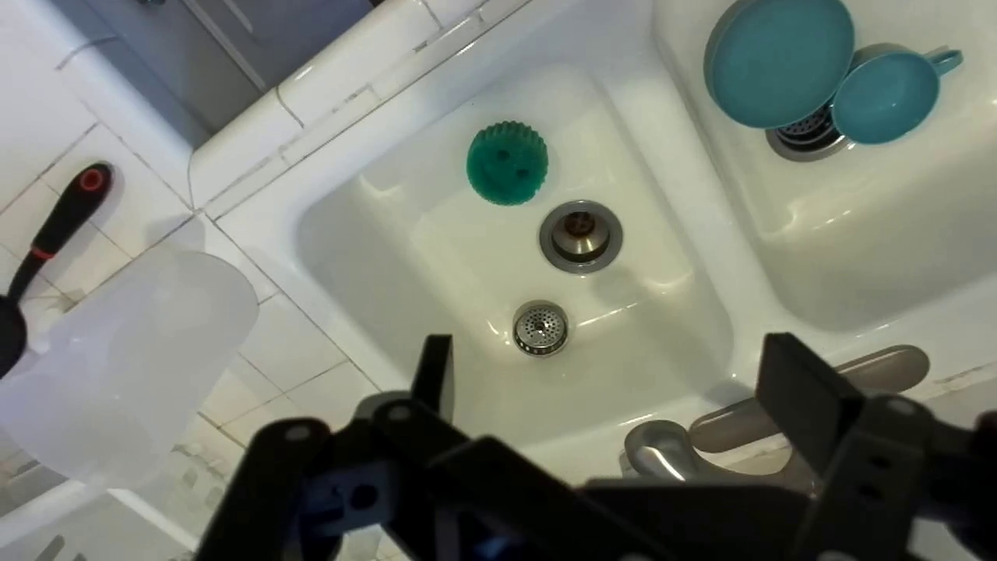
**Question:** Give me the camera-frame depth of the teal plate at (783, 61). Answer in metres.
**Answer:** roughly 0.61m

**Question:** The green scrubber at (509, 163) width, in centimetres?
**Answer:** roughly 10cm

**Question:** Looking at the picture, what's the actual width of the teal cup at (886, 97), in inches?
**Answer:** roughly 4in

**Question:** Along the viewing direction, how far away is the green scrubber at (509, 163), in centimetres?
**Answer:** roughly 69cm

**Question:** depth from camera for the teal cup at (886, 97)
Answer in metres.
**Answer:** roughly 0.62m

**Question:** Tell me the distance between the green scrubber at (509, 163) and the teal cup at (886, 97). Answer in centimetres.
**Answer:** roughly 42cm

